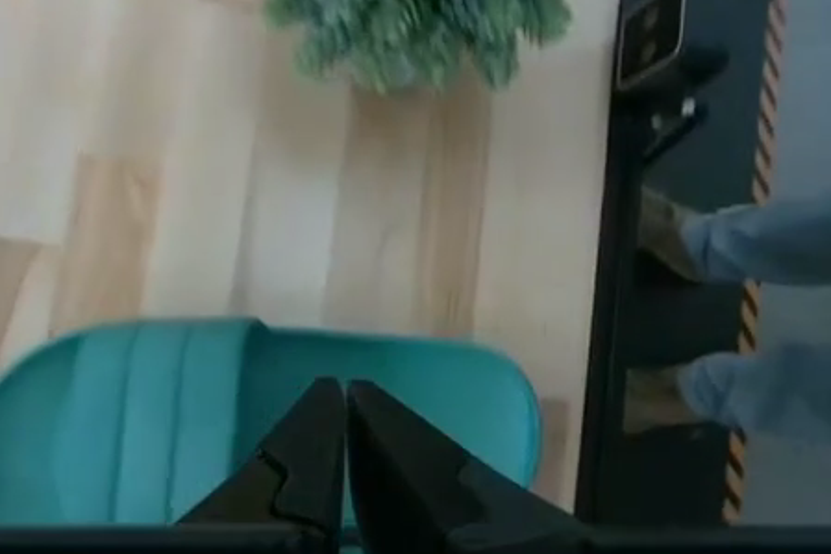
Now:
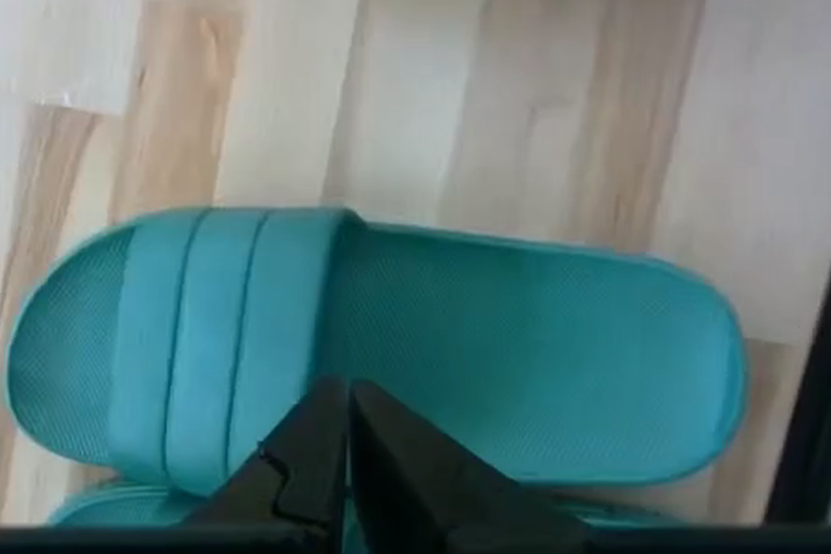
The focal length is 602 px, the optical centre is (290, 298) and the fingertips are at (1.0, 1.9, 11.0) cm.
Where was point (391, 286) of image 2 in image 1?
[290, 376]
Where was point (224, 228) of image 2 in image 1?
[158, 337]
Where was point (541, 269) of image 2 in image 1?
[398, 356]
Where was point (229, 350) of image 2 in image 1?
[167, 432]
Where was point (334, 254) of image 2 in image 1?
[246, 353]
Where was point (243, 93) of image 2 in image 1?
[164, 229]
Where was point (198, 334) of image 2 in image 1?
[140, 421]
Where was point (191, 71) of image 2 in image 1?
[119, 212]
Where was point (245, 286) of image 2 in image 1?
[178, 381]
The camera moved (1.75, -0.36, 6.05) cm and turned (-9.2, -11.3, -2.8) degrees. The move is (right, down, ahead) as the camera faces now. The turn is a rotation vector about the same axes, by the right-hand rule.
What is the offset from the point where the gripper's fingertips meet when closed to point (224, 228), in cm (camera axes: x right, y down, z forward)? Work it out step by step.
In image 1: (158, 337)
Lens distortion: small
With the camera's turn undone = (158, 337) rotated by (9.2, 11.3, 2.8) degrees = (279, 237)
Disparity in x = 279 - 224 = 55 px
Pixels from centre = 279 - 290 = -11 px
Depth = (focal length * move right - pixels from centre * move ahead) / disparity = (602 * 1.75 - (-11) * 6.05) / 55 = (1053.5 - (-66.55)) / 55 = 1120.05 / 55 = 20.4 cm
Right of the camera = (x - centre x) * depth / focal length = (224 - 290) * 20.4 / 602 = -2.2 cm
Down from the camera = (y - centre y) * depth / focal length = (228 - 298) * 20.4 / 602 = -2.4 cm
From the fingertips = (right, down, depth) - fingertips = (-2.2, -2.4, 20.4) - (1.0, 1.9, 11.0) = (-3.2, -4.3, 9.4) cm
Would the fingertips close on that exact spot? no
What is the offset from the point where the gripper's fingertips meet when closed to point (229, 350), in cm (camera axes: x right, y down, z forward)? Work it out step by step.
In image 1: (167, 432)
Lens distortion: small
With the camera's turn undone = (167, 432) rotated by (9.2, 11.3, 2.8) degrees = (285, 328)
Disparity in x = 285 - 229 = 56 px
Pixels from centre = 285 - 290 = -5 px
Depth = (focal length * move right - pixels from centre * move ahead) / disparity = (602 * 1.75 - (-5) * 6.05) / 56 = (1053.5 - (-30.25)) / 56 = 1083.75 / 56 = 19.4 cm
Right of the camera = (x - centre x) * depth / focal length = (229 - 290) * 19.4 / 602 = -2.0 cm
Down from the camera = (y - centre y) * depth / focal length = (350 - 298) * 19.4 / 602 = 1.7 cm
From the fingertips = (right, down, depth) - fingertips = (-2.0, 1.7, 19.4) - (1.0, 1.9, 11.0) = (-3.0, -0.2, 8.4) cm
Would the fingertips close on that exact spot? no
